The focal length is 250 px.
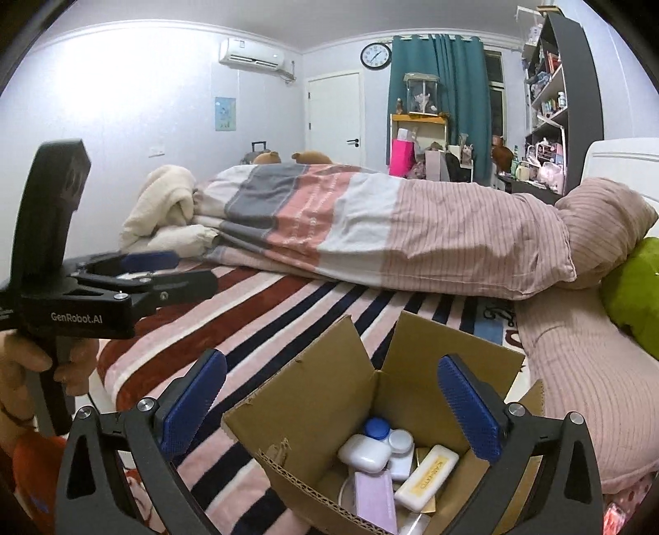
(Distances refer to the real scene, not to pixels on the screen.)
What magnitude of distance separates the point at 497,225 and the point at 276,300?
50.7 centimetres

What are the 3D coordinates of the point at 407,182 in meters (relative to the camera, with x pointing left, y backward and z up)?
(-0.225, -0.664, 0.279)

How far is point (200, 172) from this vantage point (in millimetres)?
2143

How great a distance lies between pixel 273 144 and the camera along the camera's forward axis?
276.7cm

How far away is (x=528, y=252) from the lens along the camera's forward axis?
0.381 m

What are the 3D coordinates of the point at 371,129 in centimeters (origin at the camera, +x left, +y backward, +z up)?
(-52.5, -268.0, 184.9)

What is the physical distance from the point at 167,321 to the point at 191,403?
49.8cm

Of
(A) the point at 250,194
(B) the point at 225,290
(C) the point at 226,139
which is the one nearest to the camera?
(B) the point at 225,290

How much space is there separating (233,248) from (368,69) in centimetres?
306.9

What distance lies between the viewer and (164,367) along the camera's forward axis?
1.166ft

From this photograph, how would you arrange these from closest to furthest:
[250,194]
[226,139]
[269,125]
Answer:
[250,194] → [226,139] → [269,125]

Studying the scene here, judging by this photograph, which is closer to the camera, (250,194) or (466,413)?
(466,413)

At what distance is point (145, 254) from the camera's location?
18.3cm

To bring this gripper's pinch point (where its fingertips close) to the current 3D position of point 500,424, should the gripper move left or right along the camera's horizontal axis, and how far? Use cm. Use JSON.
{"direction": "right", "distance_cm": 5.3}

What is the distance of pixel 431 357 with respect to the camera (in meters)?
0.213

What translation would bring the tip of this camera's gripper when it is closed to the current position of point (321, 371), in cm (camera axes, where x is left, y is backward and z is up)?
(0.7, -6.4, -3.6)

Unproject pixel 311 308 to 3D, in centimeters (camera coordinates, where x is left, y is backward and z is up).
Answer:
(3.5, -53.6, -6.0)

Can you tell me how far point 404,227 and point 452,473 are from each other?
0.480 meters

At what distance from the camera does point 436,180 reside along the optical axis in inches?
87.39

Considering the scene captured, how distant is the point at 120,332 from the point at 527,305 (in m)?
0.639

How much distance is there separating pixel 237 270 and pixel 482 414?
695mm

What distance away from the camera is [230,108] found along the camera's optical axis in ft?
6.987

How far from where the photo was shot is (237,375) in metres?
0.364

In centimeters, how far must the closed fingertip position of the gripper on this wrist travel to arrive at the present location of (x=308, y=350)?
6.3

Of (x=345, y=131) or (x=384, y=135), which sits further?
(x=345, y=131)

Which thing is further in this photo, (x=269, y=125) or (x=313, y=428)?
(x=269, y=125)

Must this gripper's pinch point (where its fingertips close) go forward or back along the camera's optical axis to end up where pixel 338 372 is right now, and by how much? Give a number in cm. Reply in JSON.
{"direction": "forward", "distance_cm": 7.8}
